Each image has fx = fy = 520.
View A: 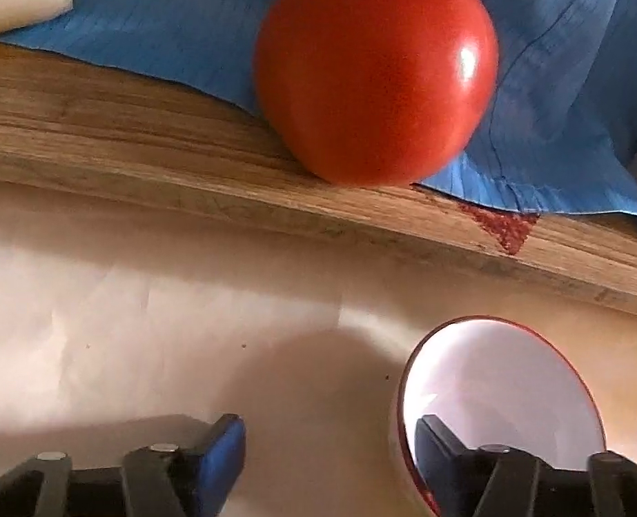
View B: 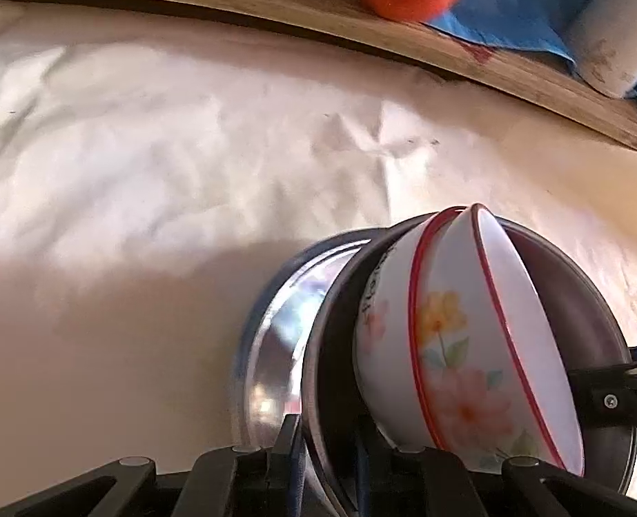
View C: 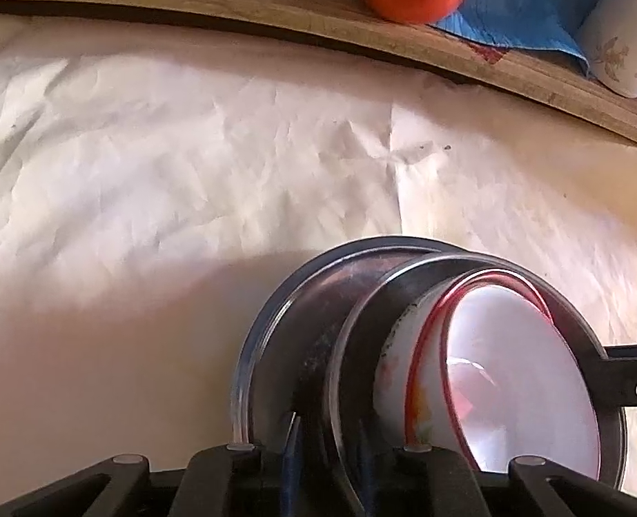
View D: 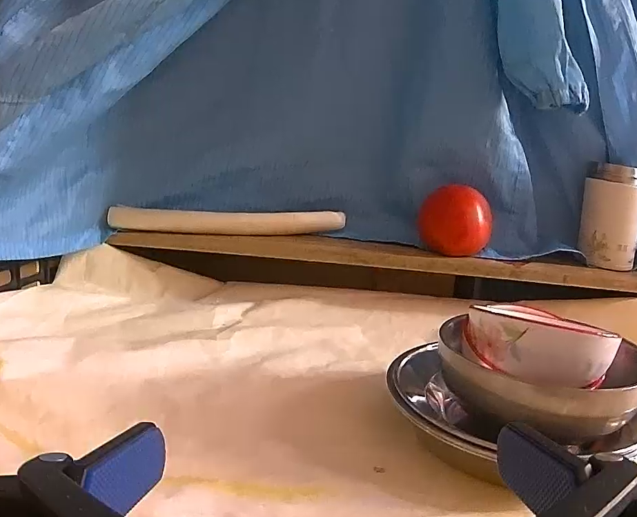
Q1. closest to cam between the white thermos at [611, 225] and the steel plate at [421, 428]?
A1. steel plate

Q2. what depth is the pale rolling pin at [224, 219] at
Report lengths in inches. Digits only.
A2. 19.4

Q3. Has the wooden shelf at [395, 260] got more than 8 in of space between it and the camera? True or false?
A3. True

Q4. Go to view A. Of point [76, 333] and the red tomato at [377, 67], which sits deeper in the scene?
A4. point [76, 333]

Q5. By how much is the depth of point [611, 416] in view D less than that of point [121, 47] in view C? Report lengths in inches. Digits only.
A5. 2.6

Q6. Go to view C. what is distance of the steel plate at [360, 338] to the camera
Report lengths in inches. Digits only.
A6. 6.3

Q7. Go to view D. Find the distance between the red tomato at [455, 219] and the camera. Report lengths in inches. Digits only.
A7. 18.2

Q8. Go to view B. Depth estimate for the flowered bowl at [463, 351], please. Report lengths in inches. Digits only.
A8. 4.3

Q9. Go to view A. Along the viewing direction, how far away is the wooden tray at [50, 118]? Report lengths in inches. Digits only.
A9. 5.5

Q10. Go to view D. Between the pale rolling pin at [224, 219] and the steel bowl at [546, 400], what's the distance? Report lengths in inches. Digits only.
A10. 13.9

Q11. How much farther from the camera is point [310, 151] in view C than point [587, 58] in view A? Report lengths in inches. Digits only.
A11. 4.1

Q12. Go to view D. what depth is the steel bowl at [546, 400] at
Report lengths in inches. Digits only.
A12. 8.6

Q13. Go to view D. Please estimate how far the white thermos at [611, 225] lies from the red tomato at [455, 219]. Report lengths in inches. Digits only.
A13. 6.8

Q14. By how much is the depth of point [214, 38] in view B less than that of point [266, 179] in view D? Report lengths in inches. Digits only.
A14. 9.2

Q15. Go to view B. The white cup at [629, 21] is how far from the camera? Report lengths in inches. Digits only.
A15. 11.0

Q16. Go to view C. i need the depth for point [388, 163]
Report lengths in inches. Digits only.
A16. 11.6

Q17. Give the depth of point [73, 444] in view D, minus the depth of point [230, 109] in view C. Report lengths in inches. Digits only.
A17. -2.5

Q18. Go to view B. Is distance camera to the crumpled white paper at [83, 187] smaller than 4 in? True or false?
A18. False

